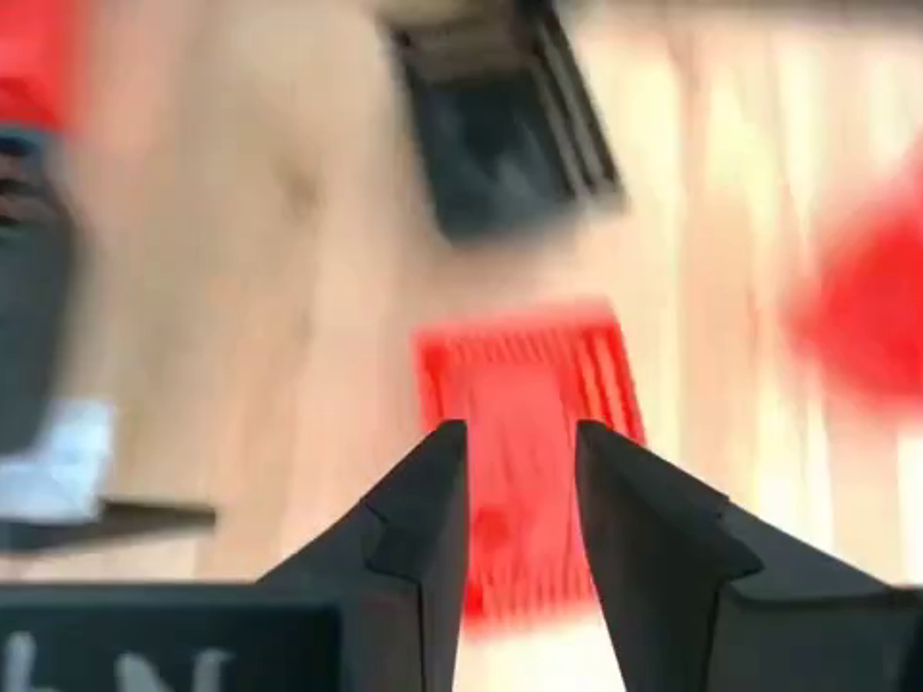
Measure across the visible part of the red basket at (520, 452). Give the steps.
Real size: about 17.9 cm
Edges: (512, 316), (569, 618)
Apparent size = sqrt((569 - 512)^2 + (618 - 316)^2) = 307 px
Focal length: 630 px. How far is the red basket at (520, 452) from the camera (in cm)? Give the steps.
Distance = focal length * real size / apparent size = 630 * 17.9 / 307 = 36.7 cm
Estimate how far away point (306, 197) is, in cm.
40.3
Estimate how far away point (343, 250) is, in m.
0.396
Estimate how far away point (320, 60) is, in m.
0.426
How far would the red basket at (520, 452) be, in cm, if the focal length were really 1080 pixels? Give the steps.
Distance = focal length * real size / apparent size = 1080 * 17.9 / 307 = 63.0 cm
